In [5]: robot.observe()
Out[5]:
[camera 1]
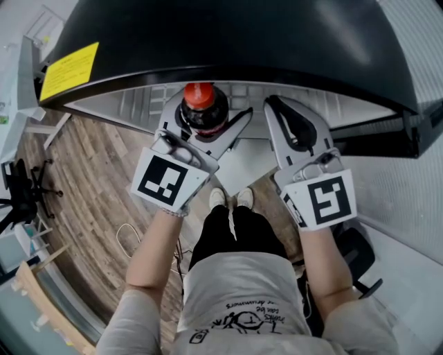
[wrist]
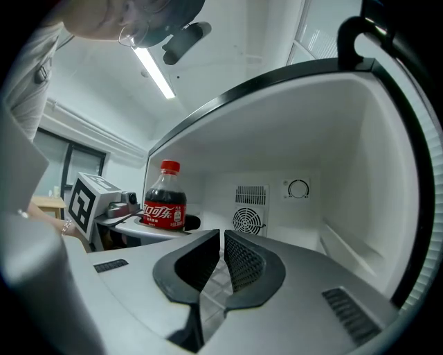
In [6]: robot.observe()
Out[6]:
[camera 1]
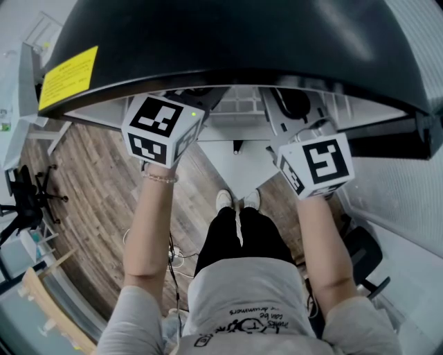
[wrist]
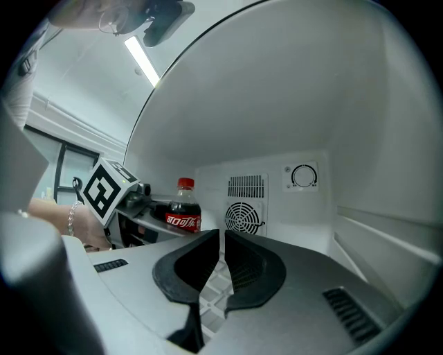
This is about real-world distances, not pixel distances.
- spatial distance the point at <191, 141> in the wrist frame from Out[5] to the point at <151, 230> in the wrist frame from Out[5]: 120 mm
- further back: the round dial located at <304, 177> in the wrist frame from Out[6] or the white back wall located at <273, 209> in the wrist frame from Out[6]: The white back wall
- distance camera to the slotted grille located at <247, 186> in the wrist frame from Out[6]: 220 mm
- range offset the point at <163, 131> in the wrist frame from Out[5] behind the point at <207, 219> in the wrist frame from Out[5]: 2260 mm
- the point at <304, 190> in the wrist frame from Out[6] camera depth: 151 mm
